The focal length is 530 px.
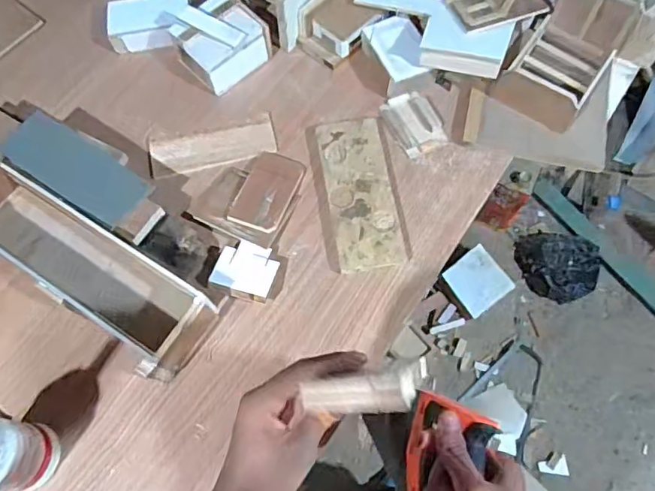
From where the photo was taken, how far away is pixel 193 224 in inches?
30.37

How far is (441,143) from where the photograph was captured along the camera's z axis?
32.19 inches

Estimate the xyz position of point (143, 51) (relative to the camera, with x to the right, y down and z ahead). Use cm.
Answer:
(-30.9, -32.7, 89.7)

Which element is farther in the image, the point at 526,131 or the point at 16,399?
the point at 526,131

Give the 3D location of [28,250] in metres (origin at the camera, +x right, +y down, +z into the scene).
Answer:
(-0.429, 0.007, 0.765)

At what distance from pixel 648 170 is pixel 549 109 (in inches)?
41.46

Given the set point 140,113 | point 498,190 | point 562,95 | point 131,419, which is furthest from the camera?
point 498,190

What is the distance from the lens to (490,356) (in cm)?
142.9

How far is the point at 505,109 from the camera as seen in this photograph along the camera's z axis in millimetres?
837

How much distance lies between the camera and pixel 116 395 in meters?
0.688

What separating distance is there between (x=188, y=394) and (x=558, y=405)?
1.077 meters

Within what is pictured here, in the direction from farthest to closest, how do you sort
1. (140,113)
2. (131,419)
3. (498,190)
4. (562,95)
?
(498,190) → (140,113) → (562,95) → (131,419)

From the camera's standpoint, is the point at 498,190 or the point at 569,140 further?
the point at 498,190

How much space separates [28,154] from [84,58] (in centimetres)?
26.0

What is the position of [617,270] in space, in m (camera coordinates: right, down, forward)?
(0.860, 0.075, 1.578)

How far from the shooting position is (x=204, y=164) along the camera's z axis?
819 mm

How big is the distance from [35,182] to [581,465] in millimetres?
1359

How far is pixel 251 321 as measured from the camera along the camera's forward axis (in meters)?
0.720

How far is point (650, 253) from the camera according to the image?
5.075 ft

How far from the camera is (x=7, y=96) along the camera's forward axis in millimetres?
874

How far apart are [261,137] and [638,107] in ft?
4.418

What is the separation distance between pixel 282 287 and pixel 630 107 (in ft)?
4.701

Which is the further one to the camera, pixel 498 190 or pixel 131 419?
pixel 498 190
